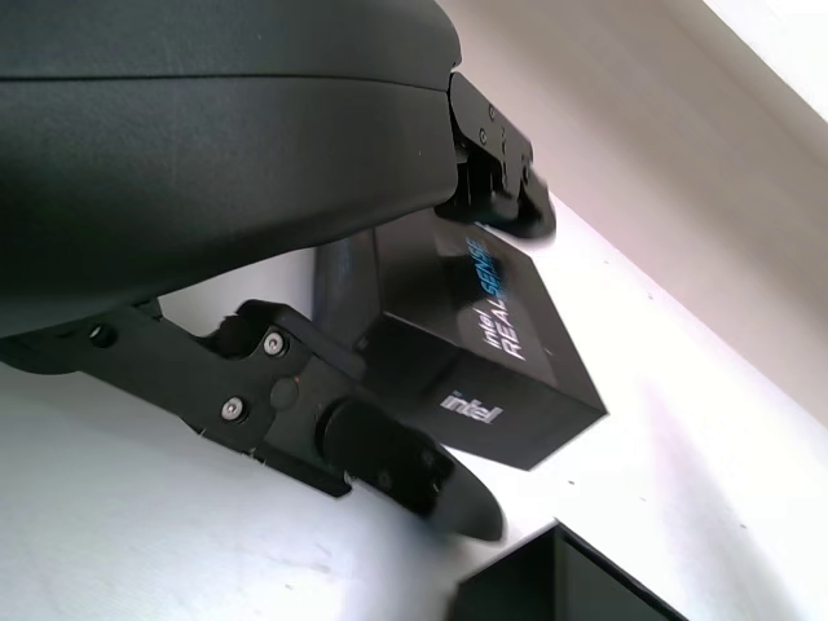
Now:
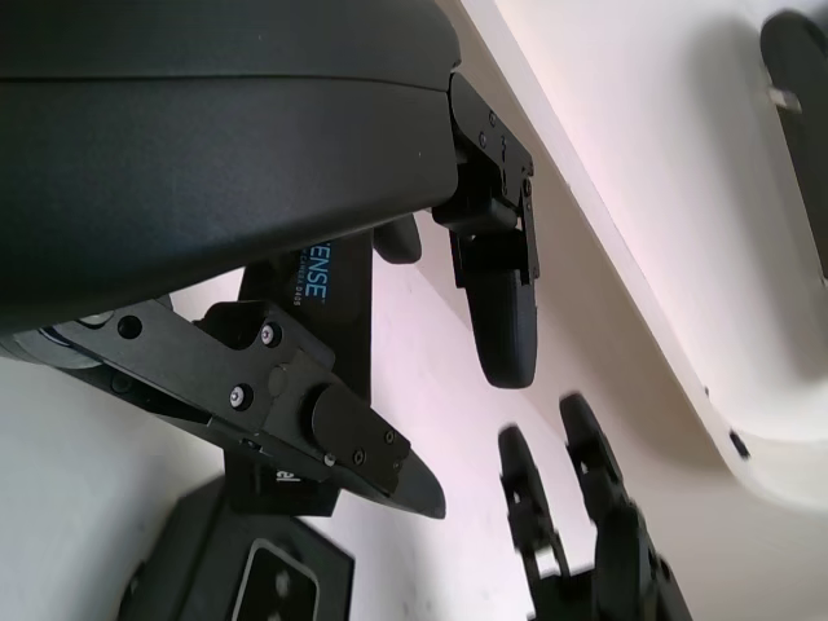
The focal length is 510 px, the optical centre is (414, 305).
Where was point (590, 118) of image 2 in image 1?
out of view
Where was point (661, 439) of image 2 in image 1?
out of view
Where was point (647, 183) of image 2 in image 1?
out of view
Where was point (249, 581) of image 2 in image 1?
out of view
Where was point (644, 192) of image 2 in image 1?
out of view
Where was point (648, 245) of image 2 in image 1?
out of view
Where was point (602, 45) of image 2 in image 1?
out of view
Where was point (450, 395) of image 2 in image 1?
[758, 402]
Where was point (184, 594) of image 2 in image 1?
out of view
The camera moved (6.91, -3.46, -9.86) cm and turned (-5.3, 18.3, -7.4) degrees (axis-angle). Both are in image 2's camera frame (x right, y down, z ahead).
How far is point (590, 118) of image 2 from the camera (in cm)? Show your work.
In image 1: out of view, so can't triangulate
Estimated depth ≈ 51.0 cm
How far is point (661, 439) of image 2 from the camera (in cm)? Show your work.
In image 1: out of view, so can't triangulate
Estimated depth ≈ 75.4 cm
